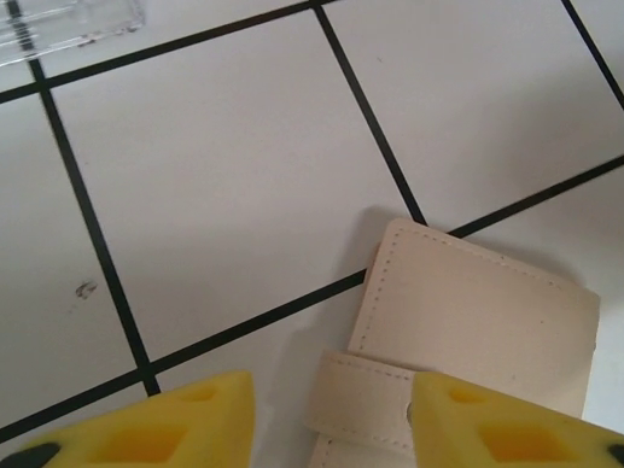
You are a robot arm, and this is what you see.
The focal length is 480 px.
Need depth of pixel (143, 15) from the camera. Answer in cm. Just the number. Answer: 16.7
hey which is further back, pixel (382, 88) or the card holder at (473, 314) Answer: pixel (382, 88)
Please compute the straight-line distance between the card holder at (473, 314) and pixel (497, 31). Answer in cm. Just the number. Answer: 11.3
Give me the range from the camera to pixel (219, 341). Answer in cm. Just the number. Answer: 14.9
What's the z-distance of pixel (552, 349) from the camera (cm)? Just the number. Answer: 14.6
Along the camera's optical axis, how much farther is pixel (93, 408) than pixel (216, 420) (cm)? Just the number. Answer: 6.9
What's the distance from my viewpoint to pixel (497, 31) (cm)? Just the number. Answer: 18.2
